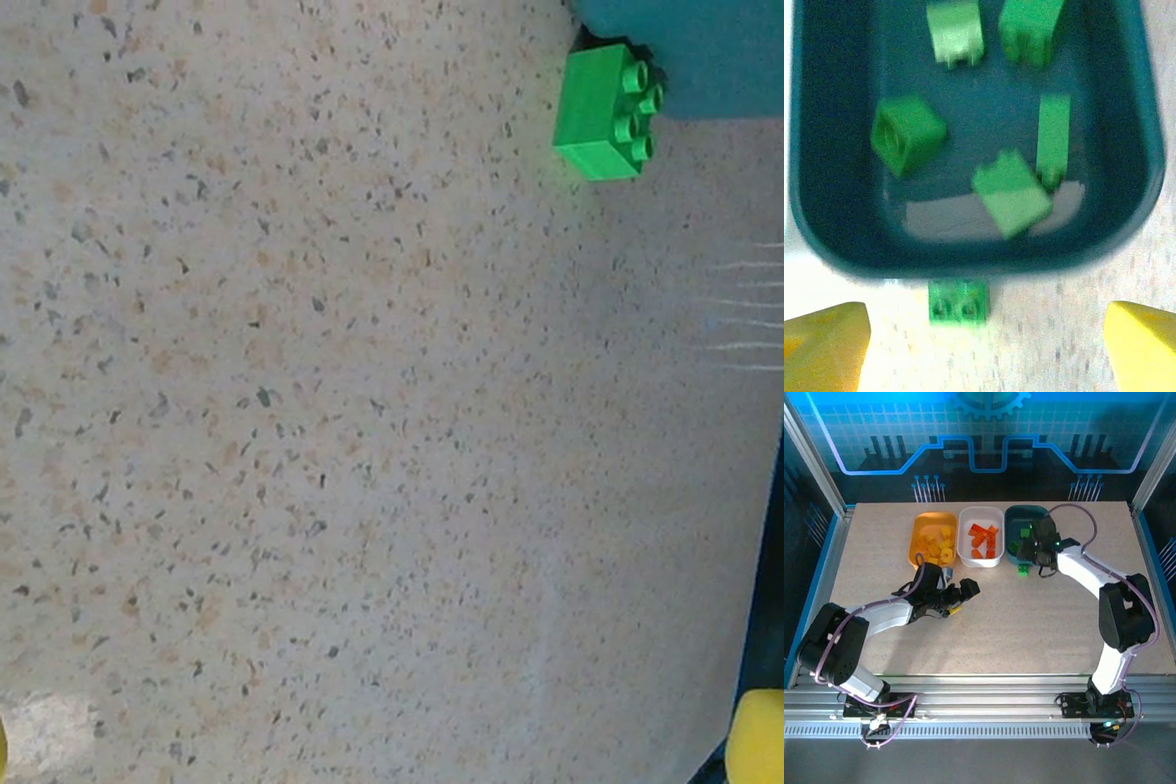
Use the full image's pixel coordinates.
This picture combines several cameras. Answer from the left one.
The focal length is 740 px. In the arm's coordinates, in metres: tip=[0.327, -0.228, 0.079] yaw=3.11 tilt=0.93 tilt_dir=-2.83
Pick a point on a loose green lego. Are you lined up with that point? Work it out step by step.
Loose green lego: pixel (610, 113)
Where the gripper would land, going straight down: (74, 596)
Offset right in the picture ≈ 0.180 m
Offset up in the picture ≈ 0.113 m
Picture right, in the arm's axes = (cos(yaw), sin(yaw)) = (cos(3.11), sin(3.11)) = (-1.000, 0.032)
Picture up, in the arm's axes = (-sin(yaw), cos(yaw)) = (-0.032, -1.000)
Move = offset right × picture right + offset up × picture up = 0.180 × (-1.000, 0.032) + 0.113 × (-0.032, -1.000) = (-0.184, -0.107) m
Goal = tip + move = (0.327, -0.228) + (-0.184, -0.107) = (0.143, -0.335) m
Distance to move = √((-0.184)² + (-0.107)²) = 0.213 m
Lined up (within 0.02 m)? 0.213 ≥ 0.02, so no
